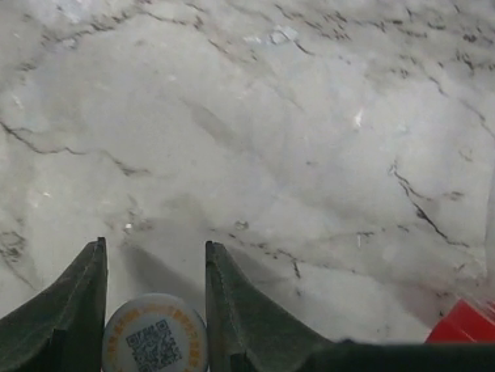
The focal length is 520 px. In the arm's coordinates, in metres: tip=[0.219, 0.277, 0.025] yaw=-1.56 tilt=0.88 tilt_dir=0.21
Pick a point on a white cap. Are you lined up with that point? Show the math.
White cap: pixel (156, 335)
Where the gripper would land if lowered vertically: (172, 251)
Error right in the image ≈ 0.006 m, after correcting for the viewing angle (in raw pixels, the point is left of the landing spot)
Error up in the image ≈ -0.015 m
Image right, in the arm's axes = (cos(yaw), sin(yaw)) = (cos(-1.56), sin(-1.56)) = (0.011, -1.000)
Image up, in the arm's axes = (-sin(yaw), cos(yaw)) = (1.000, 0.011)
Move = error right × image right + error up × image up = 0.006 × (0.011, -1.000) + (-0.015) × (1.000, 0.011) = (-0.015, -0.006) m
Target = tip + move = (0.219, 0.277) + (-0.015, -0.006) = (0.204, 0.271) m
Length of the move = √((-0.015)² + (-0.006)²) = 0.016 m
Lined up (within 0.02 m)? 0.016 < 0.02, so yes
